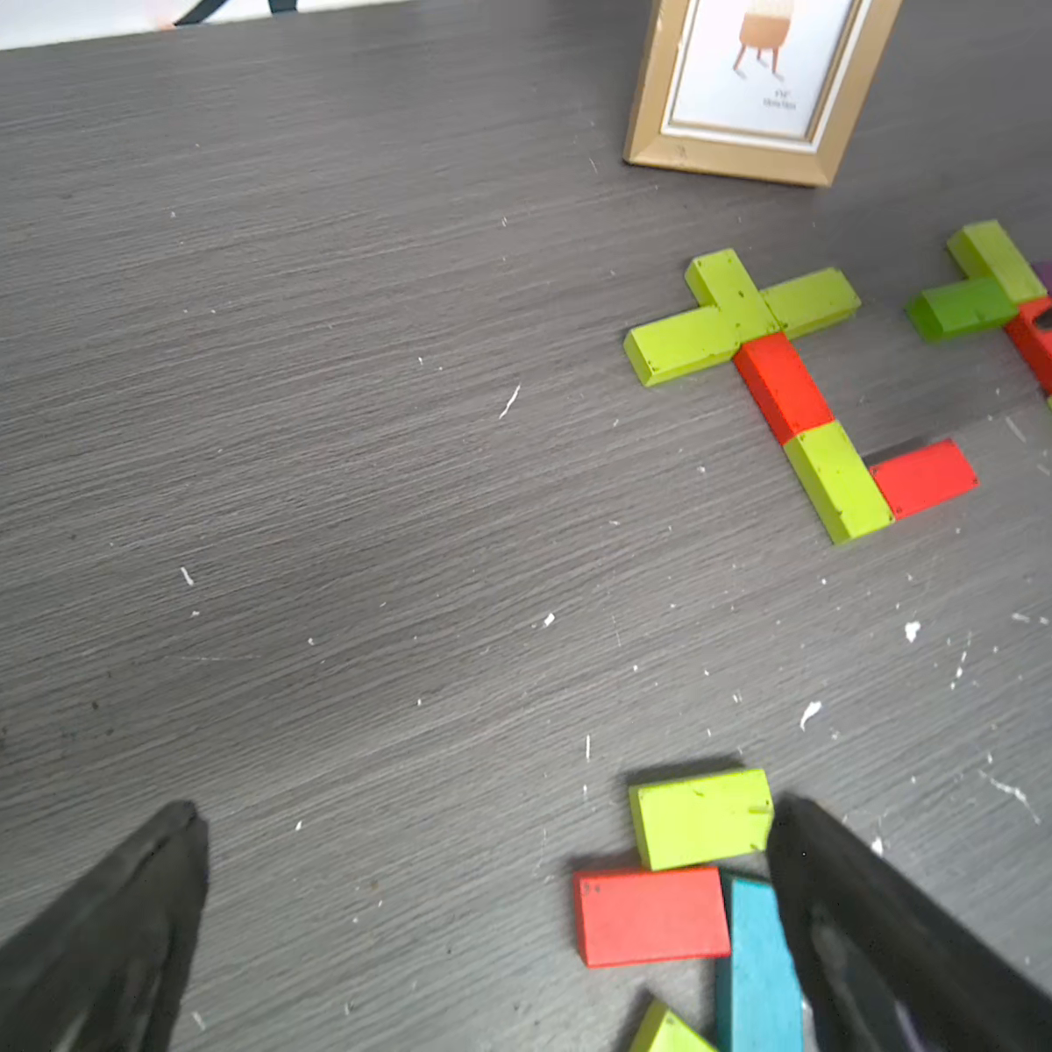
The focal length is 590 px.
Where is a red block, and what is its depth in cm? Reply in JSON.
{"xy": [647, 914], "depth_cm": 23.9}
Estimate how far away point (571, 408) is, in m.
0.333
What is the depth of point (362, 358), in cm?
33.4
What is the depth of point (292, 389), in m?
0.324
